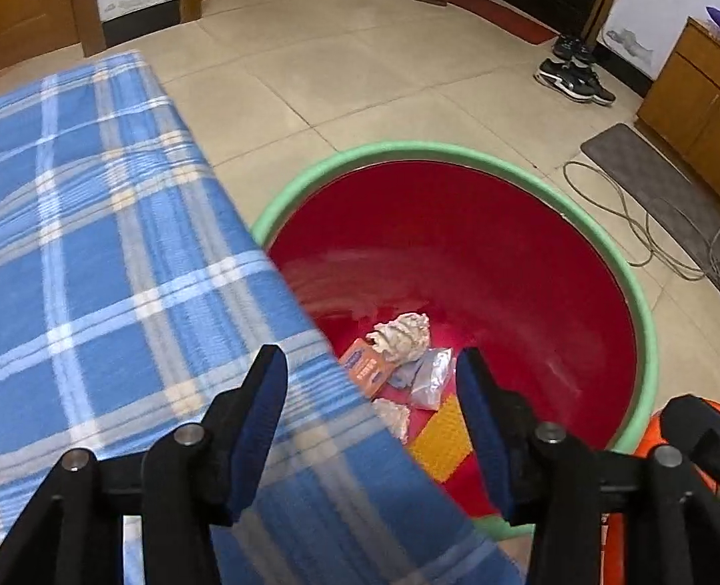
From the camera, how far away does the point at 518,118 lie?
1.258 m

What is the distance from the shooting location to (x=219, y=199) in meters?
0.199

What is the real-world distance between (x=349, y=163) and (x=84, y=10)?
1681 mm

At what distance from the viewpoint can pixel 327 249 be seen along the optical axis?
292 millimetres

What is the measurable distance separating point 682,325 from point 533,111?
922 millimetres

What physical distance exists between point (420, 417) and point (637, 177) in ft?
4.359

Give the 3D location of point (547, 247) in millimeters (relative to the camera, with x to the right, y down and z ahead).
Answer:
(138, -31, 279)

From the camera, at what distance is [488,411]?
0.089 m

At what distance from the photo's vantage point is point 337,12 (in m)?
1.550

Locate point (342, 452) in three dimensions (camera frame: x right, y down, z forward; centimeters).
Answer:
(-0.7, 6.0, 14.6)

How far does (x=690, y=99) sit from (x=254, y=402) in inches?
71.56

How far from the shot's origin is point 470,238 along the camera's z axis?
1.050 ft

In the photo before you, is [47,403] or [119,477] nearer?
[119,477]

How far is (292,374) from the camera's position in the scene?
0.159 m

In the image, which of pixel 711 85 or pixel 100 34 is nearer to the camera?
pixel 711 85

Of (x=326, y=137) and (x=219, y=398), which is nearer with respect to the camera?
(x=219, y=398)

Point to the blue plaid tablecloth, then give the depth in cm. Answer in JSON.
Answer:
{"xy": [66, 235], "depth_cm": 17.4}

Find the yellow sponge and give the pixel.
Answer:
(443, 446)

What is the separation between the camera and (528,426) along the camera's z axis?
3.22 inches
